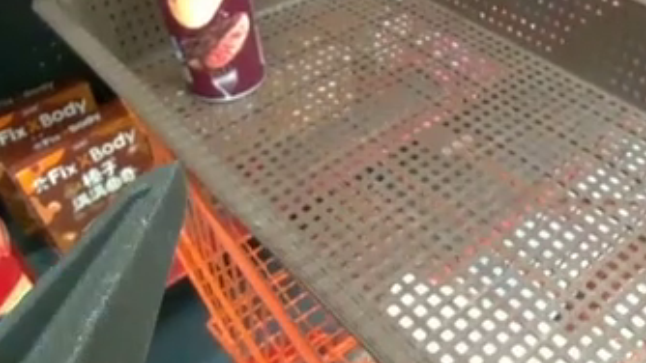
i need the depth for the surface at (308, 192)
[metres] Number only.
0.464
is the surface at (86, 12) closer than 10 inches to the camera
Nope
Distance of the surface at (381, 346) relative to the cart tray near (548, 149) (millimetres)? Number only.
271
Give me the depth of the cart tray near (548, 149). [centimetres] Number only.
47.9
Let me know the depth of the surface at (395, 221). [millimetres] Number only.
441
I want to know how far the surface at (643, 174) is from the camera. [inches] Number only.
17.8
